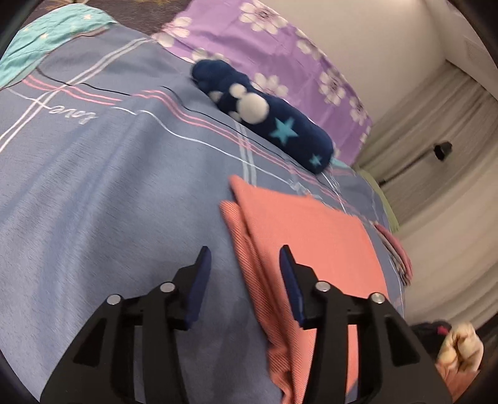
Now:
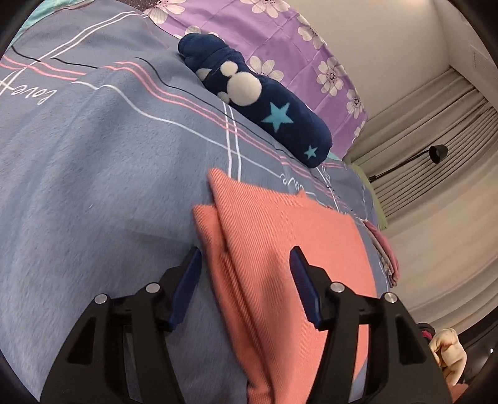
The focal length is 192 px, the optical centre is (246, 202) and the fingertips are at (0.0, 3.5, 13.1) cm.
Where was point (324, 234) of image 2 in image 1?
[330, 230]
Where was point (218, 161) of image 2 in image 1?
[236, 170]
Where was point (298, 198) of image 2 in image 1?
[306, 201]
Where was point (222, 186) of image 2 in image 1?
[241, 189]
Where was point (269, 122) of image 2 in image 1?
[276, 137]
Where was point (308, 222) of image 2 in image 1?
[316, 221]
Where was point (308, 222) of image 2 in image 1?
[315, 221]
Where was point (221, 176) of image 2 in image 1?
[240, 181]
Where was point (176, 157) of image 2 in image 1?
[203, 167]
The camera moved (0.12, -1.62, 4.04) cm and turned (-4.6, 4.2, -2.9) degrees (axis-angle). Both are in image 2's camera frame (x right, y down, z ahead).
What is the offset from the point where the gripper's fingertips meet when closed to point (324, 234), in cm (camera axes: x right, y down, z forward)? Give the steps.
Match in image 1: (330, 230)
Lens distortion: small
With the camera's turn undone = (330, 230) rotated by (4.6, -4.2, 2.9) degrees = (312, 218)
Shift in y = 218 − 234 = -16 px
Pixels from centre = 218 − 202 = 16 px
Depth = (focal length × move down − pixels from centre × move ahead) ÷ shift = (192 × (-1.62) − 16 × 4.04) ÷ (-16) = (-311.04 − 64.64) ÷ (-16) = -375.68 ÷ (-16) = 23.5 cm
Right of the camera ≈ 10.2 cm
Down from the camera ≈ 4.2 cm
Offset = (right, down, depth) − fingertips = (10.2, 4.2, 23.5) − (0.0, 3.5, 13.1) = (10.2, 0.7, 10.4) cm
Between the fingers? no
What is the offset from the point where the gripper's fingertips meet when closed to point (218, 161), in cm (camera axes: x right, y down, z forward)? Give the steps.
Match in image 1: (236, 170)
Lens distortion: small
With the camera's turn undone = (236, 170) rotated by (4.6, -4.2, 2.9) degrees = (224, 153)
Shift in y = 153 − 161 = -8 px, too small to triangulate
Depth by eye ≈ 17.7 cm
Right of the camera ≈ -2.7 cm
Down from the camera ≈ -3.9 cm
Offset = (right, down, depth) − fingertips = (-2.7, -3.9, 17.7) − (0.0, 3.5, 13.1) = (-2.7, -7.4, 4.6) cm
Between the fingers? no
